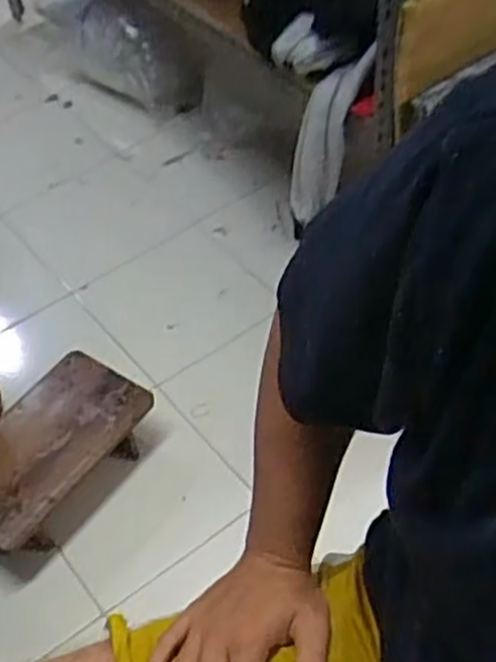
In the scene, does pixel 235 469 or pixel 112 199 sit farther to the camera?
pixel 112 199

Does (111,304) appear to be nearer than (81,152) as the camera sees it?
Yes

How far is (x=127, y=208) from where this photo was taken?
1721mm

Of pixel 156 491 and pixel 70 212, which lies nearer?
pixel 156 491

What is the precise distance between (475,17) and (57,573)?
93.8 centimetres

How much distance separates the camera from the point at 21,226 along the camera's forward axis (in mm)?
1678

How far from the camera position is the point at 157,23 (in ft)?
5.035

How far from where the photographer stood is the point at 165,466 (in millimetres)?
1209

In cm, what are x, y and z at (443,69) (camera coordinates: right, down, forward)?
(25.0, -33.1, 106.3)

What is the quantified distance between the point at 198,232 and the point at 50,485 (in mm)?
594

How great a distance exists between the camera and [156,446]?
1.227 metres

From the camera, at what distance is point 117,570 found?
113.5cm

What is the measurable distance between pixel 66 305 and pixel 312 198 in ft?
1.619

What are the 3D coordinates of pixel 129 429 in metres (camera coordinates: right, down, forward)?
(-0.181, 0.150, 1.196)

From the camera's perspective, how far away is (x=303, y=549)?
0.548m

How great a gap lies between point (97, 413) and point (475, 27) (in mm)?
739

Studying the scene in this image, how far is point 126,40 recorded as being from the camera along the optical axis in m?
1.750

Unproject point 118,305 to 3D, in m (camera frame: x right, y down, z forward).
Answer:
(-0.237, -0.044, 1.453)

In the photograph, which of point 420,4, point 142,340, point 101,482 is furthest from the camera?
point 142,340

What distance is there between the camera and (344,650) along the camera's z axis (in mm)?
508

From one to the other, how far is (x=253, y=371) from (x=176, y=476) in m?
0.242

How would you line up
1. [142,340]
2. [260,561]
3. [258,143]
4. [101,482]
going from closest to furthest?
[260,561]
[101,482]
[142,340]
[258,143]

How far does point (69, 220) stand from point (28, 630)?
913mm
